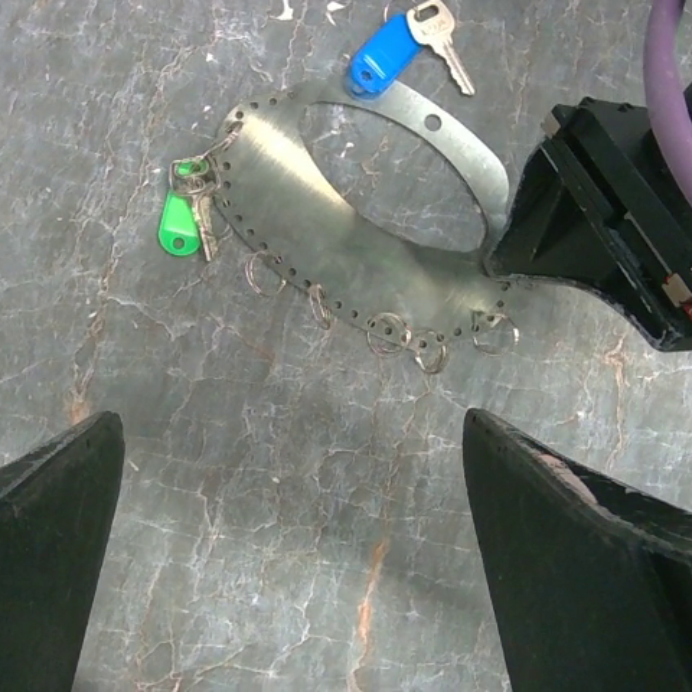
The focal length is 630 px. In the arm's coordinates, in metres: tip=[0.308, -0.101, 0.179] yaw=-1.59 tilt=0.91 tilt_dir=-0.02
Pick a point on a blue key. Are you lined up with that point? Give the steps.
Blue key: pixel (388, 51)
Spot straight below the gripper: (291, 393)
Gap right in the image ≈ 0.050 m
Gap up in the image ≈ 0.172 m
Image right, in the arm's axes = (cos(yaw), sin(yaw)) = (cos(-1.59), sin(-1.59)) = (-0.019, -1.000)
Image up, in the arm's axes = (-sin(yaw), cos(yaw)) = (1.000, -0.019)
Move = gap right · image right + gap up · image up = 0.050 · (-0.019, -1.000) + 0.172 · (1.000, -0.019) = (0.171, -0.053) m
Goal = tip + move = (0.308, -0.101) + (0.171, -0.053) = (0.479, -0.154) m
Length of the move = √(0.171² + (-0.053)²) = 0.179 m
Lined up (within 0.02 m)? 0.179 ≥ 0.02, so no
